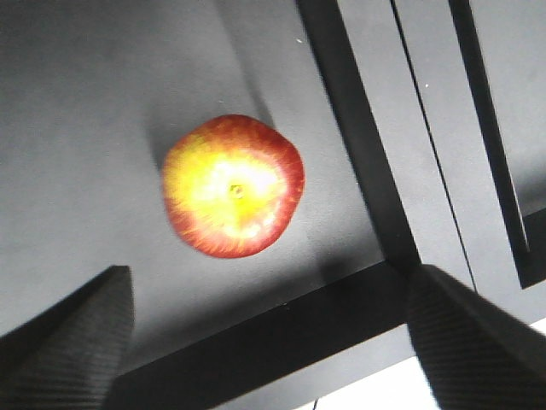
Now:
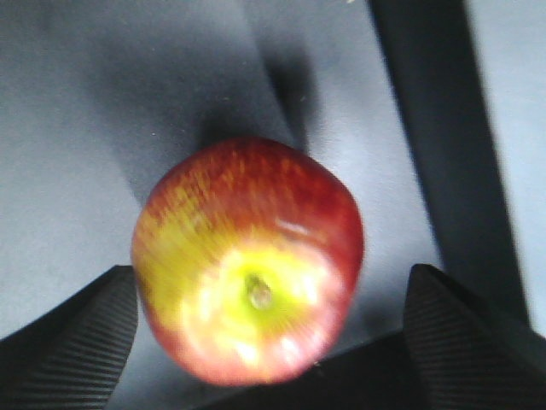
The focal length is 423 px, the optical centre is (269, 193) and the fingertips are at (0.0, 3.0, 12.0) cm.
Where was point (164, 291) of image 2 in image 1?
[182, 190]
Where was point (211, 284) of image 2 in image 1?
[210, 182]
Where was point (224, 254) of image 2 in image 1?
[218, 163]
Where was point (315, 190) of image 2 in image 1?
[270, 135]
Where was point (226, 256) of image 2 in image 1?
[219, 164]
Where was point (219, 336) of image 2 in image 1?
[214, 216]
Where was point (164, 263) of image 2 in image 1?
[183, 171]
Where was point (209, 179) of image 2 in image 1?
[210, 128]
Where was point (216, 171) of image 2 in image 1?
[214, 124]
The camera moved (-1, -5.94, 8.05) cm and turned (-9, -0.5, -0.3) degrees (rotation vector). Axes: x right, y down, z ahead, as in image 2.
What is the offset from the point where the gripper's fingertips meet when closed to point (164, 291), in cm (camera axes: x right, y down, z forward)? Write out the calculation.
Match in image 1: (182, 190)
Lens distortion: small
Without the rotation = (182, 190) rotated by (9, 0.5, 0.3) degrees = (185, 123)
Parallax in y = 123 - 291 = -168 px
Pixels from centre = 123 - 193 = -70 px
Depth = (focal length × move down - pixels from centre × move ahead) / parallax = (423 × (-5.94) - (-70) × 8.05) / (-168) = (-2512.62 - (-563.5)) / (-168) = -1949.12 / (-168) = 11.6 cm
Right of the camera = (x - centre x) × depth / focal length = (164 - 269) × 11.6 / 423 = -2.9 cm
Down from the camera = (y - centre y) × depth / focal length = (291 - 193) × 11.6 / 423 = 2.7 cm
From the fingertips = (right, down, depth) - fingertips = (-2.9, 2.7, 11.6) - (0.0, 3.0, 12.0) = (-2.9, -0.3, -0.4) cm
Would the fingertips close on that exact spot? maybe
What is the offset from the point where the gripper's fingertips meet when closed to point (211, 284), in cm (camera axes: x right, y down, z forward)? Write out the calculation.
Match in image 1: (210, 182)
Lens distortion: small
Without the rotation = (210, 182) rotated by (9, 0.5, 0.3) degrees = (213, 114)
Parallax in y = 114 - 284 = -170 px
Pixels from centre = 114 - 193 = -79 px
Depth = (focal length × move down - pixels from centre × move ahead) / parallax = (423 × (-5.94) - (-79) × 8.05) / (-170) = (-2512.62 - (-635.95)) / (-170) = -1876.67 / (-170) = 11.0 cm
Right of the camera = (x - centre x) × depth / focal length = (211 - 269) × 11.0 / 423 = -1.5 cm
Down from the camera = (y - centre y) × depth / focal length = (284 - 193) × 11.0 / 423 = 2.4 cm
From the fingertips = (right, down, depth) - fingertips = (-1.5, 2.4, 11.0) - (0.0, 3.0, 12.0) = (-1.5, -0.6, -1.0) cm
Would the fingertips close on that exact spot? yes
